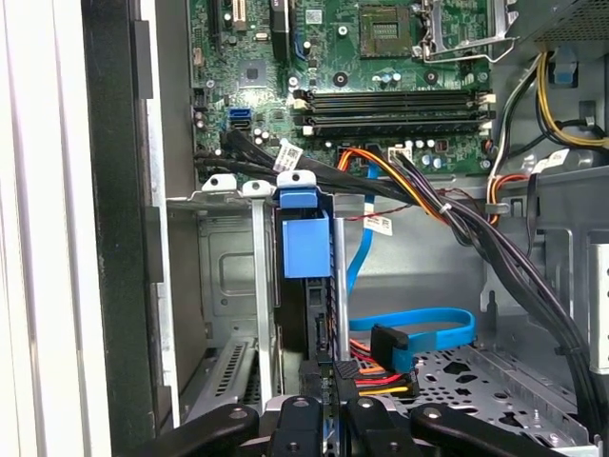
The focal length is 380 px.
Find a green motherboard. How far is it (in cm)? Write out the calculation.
Location: (343, 48)
Endpoints: (192, 82), (489, 88)
Size in pixels = sqrt((489 - 192)^2 + (88 - 82)^2) = 297 px
True size: about 24.3 cm
Distance from the camera = focal length * true size / size in pixels = 380 * 24.3 / 297 = 31.1 cm
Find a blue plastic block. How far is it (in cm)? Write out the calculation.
Location: (305, 235)
Endpoints: (305, 219), (307, 277)
Size in pixels = sqrt((307 - 305)^2 + (277 - 219)^2) = 58 px
True size: about 2.6 cm
Distance from the camera = focal length * true size / size in pixels = 380 * 2.6 / 58 = 17.0 cm
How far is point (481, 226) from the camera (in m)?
0.247
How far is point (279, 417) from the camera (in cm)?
10.4
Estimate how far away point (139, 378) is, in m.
0.153
